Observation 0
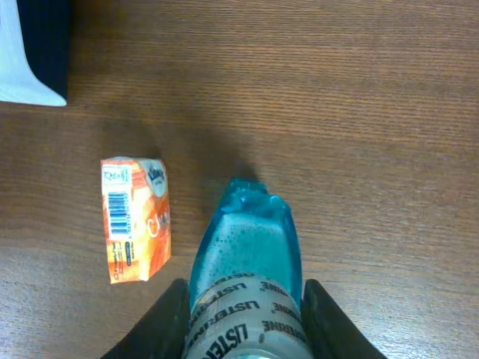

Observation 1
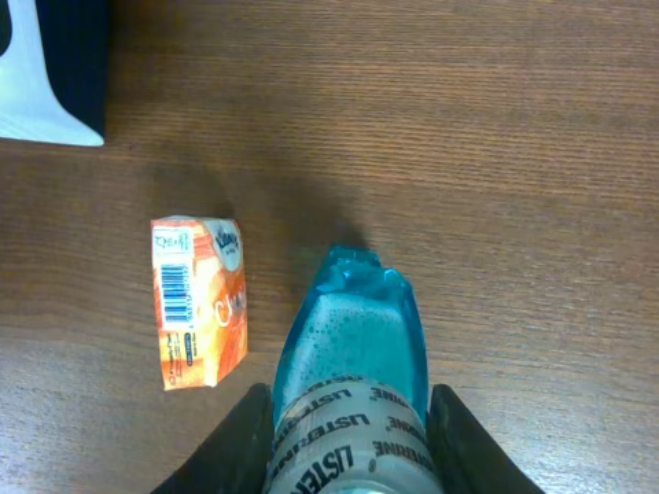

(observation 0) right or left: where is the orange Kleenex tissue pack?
Left

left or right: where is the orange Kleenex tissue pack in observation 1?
Left

